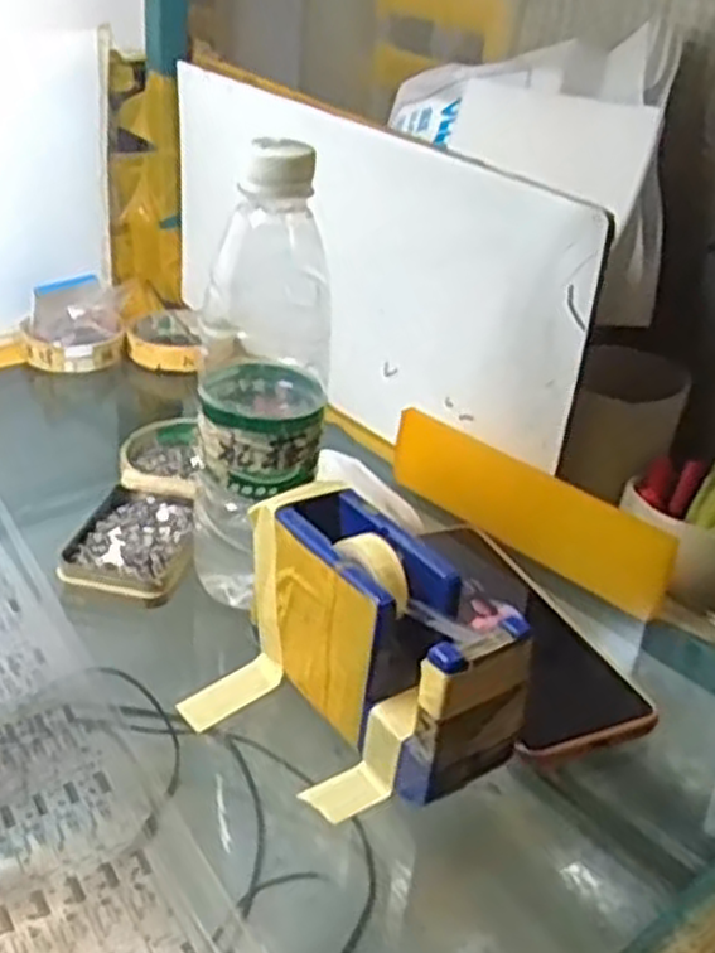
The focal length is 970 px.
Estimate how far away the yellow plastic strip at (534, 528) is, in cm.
55.7
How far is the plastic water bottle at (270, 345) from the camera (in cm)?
46.2
